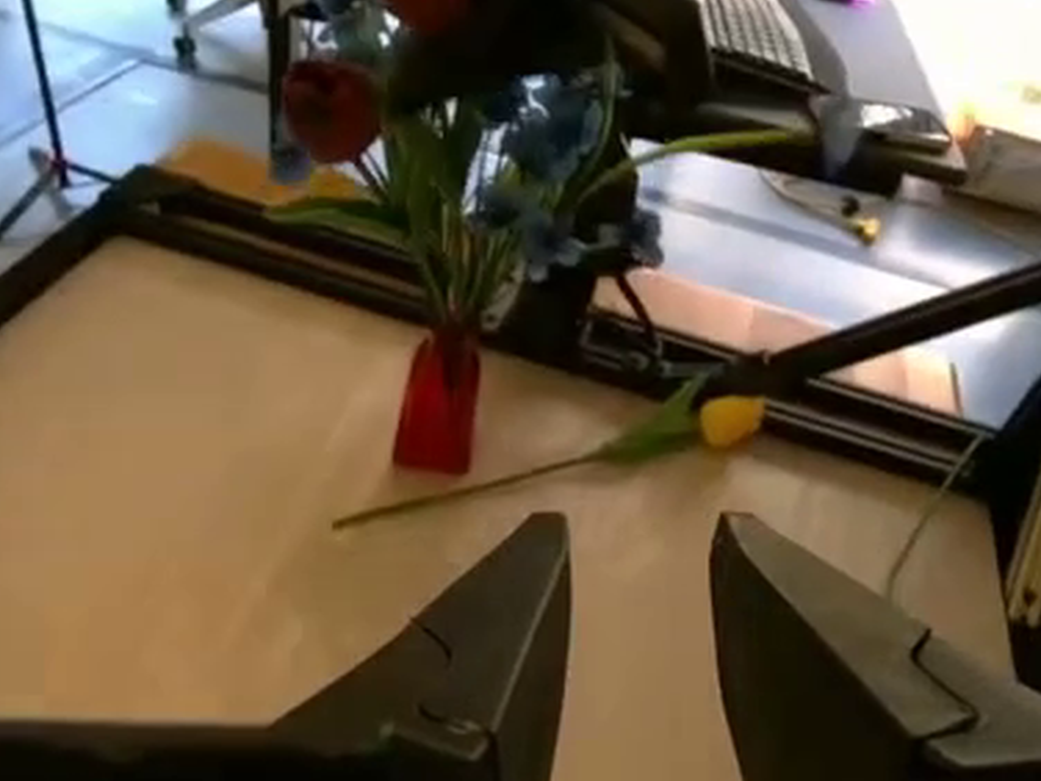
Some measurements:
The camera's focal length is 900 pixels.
- Measure how far the red tulip seen at column 333, row 103 and the yellow tulip seen at column 735, row 416 are from each other. No need to be exact. Reply in plain English.
- The direct distance between the red tulip seen at column 333, row 103 and the yellow tulip seen at column 735, row 416 works out to 0.42 metres.
- Grasp planning: width of the red vase? No need to be exact. Reply in plain English.
- To grasp the red vase, the gripper must open about 0.04 metres.
- Find the depth of the red vase. No need to be exact. Reply in plain English.
- The distance between the lens and the red vase is 0.57 metres.
- Work out which of the red tulip seen at column 333, row 103 and the yellow tulip seen at column 735, row 416 is closer to the camera. Reply in plain English.
- Comparing how far the red tulip seen at column 333, row 103 and the yellow tulip seen at column 735, row 416 are from the camera, the nearer is the red tulip.
